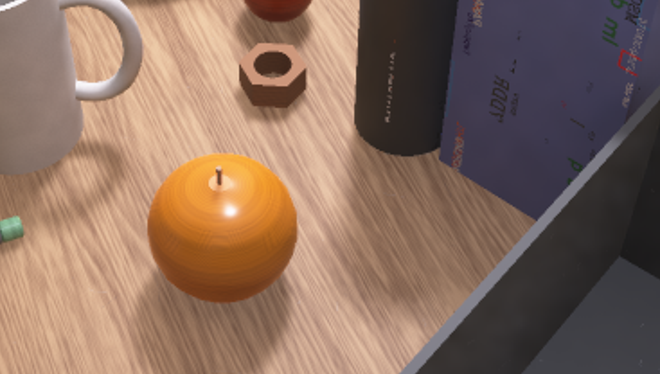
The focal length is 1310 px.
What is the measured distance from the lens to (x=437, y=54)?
62.7 cm

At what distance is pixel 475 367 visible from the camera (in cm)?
52.5

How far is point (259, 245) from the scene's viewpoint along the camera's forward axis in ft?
1.915

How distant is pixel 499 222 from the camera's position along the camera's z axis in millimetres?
659

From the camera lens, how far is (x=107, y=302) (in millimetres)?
622

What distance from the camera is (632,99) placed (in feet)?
1.855

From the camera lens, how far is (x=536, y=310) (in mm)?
560

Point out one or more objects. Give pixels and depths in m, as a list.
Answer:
- can (407, 22): 0.609 m

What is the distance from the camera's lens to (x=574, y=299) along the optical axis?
0.610 m

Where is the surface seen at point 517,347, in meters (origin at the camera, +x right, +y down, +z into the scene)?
(0.080, 0.069, 0.566)

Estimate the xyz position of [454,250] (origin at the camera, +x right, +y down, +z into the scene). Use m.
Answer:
(0.061, 0.031, 0.647)
